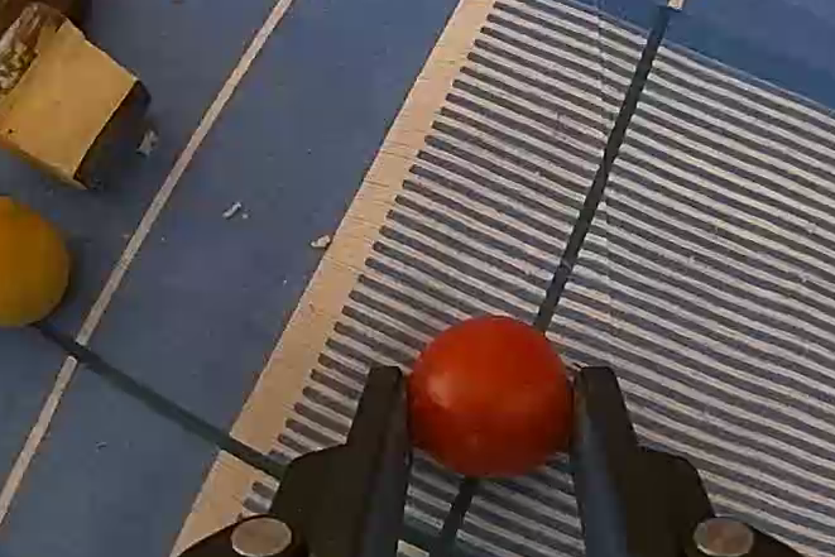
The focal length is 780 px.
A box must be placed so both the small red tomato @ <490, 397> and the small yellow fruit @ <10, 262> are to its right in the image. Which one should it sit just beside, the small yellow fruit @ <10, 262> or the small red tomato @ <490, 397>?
the small yellow fruit
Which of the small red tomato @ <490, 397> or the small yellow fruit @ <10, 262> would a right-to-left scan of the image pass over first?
the small red tomato
